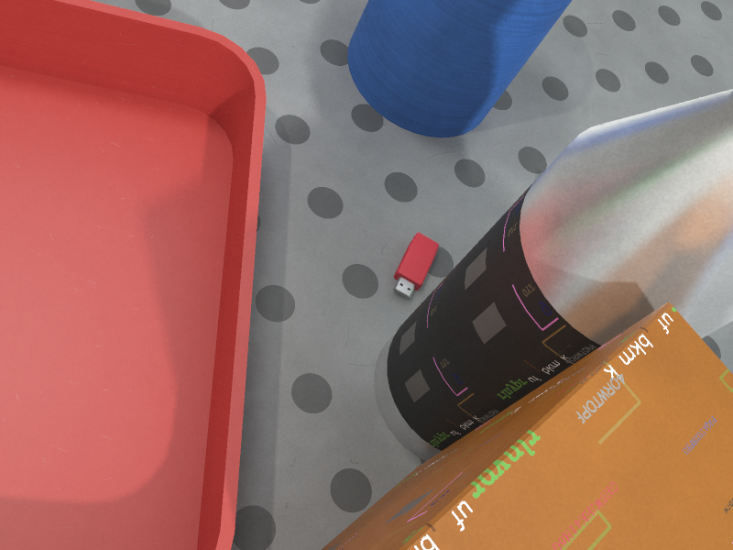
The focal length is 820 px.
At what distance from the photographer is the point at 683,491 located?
0.548ft

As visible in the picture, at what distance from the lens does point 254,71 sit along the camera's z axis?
1.049ft

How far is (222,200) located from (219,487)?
0.131m

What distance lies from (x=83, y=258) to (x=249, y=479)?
10.3cm

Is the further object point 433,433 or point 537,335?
point 433,433

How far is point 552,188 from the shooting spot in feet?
0.712

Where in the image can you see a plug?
(414, 265)

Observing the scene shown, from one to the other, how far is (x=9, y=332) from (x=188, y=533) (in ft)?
0.307

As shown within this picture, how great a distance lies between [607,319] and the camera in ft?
0.695

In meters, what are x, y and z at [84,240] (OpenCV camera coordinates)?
(-0.107, -0.013, 0.312)

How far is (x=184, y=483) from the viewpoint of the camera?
0.931ft

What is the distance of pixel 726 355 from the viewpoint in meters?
0.400

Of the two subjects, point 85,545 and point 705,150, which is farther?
point 85,545

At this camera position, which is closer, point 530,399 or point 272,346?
point 530,399

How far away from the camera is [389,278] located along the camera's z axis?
0.354 meters

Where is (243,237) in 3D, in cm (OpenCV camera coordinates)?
(-4.3, -1.3, 28.7)

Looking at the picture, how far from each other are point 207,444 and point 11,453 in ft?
0.209

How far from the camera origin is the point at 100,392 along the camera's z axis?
288 mm
